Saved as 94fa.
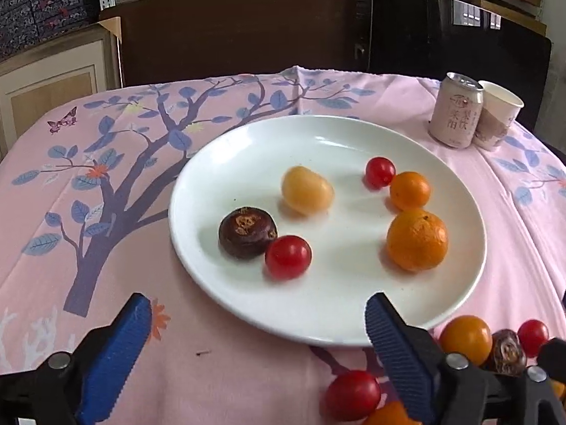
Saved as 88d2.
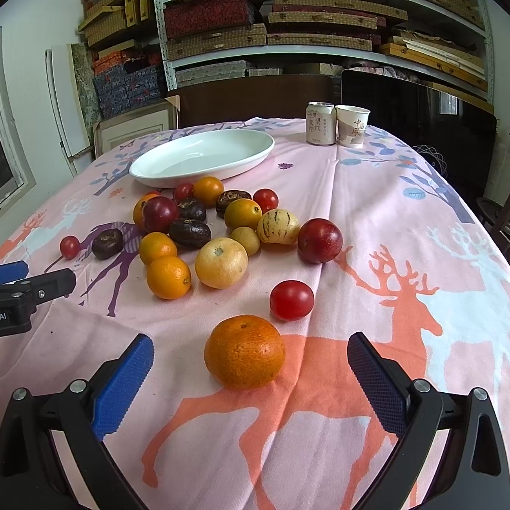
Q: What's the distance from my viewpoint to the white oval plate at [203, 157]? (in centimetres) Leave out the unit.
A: 42.2
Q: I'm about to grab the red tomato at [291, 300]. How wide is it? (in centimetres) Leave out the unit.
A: 3.2
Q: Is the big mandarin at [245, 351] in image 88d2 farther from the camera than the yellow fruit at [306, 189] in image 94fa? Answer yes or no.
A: No
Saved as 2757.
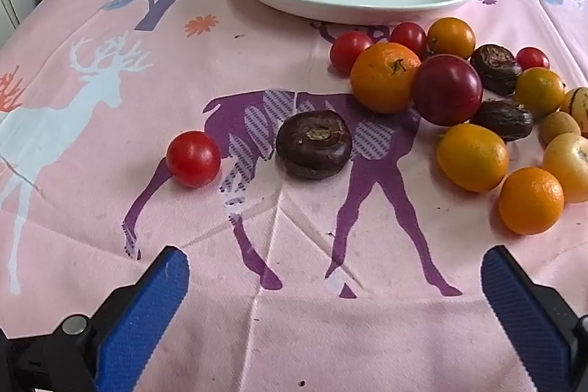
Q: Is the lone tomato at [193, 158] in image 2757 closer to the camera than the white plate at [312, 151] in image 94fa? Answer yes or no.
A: Yes
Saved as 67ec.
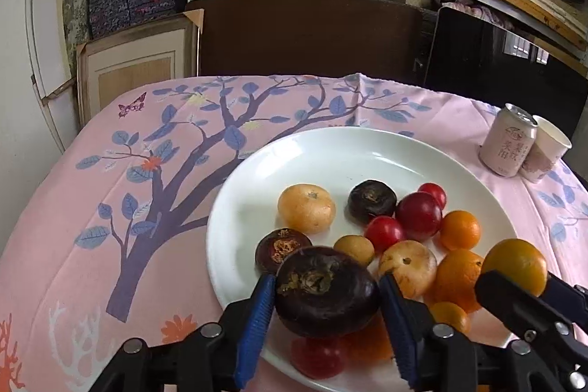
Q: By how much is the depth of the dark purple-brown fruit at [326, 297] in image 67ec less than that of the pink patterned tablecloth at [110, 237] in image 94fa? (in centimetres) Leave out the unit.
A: 14.2
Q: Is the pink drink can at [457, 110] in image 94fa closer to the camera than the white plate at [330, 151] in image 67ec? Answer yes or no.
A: No
